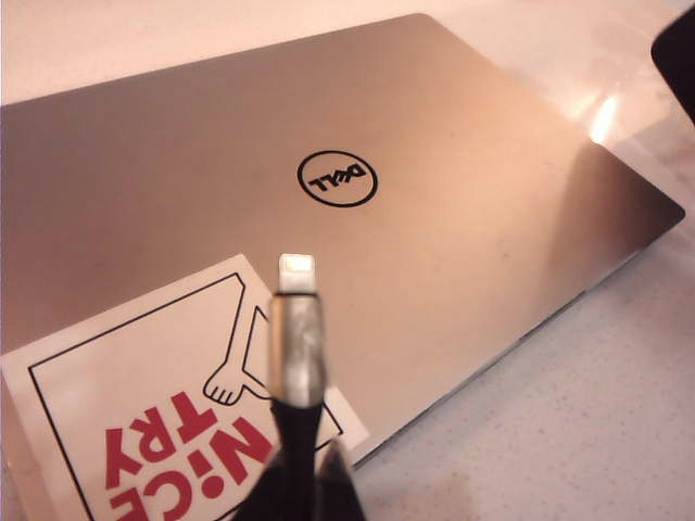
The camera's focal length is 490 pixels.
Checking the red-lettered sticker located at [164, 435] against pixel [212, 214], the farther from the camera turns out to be pixel [212, 214].
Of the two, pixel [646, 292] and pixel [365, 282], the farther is pixel [646, 292].
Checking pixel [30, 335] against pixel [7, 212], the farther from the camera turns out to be pixel [7, 212].
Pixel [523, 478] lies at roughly 0.194 m from the camera.
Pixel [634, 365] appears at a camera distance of 0.235 m.
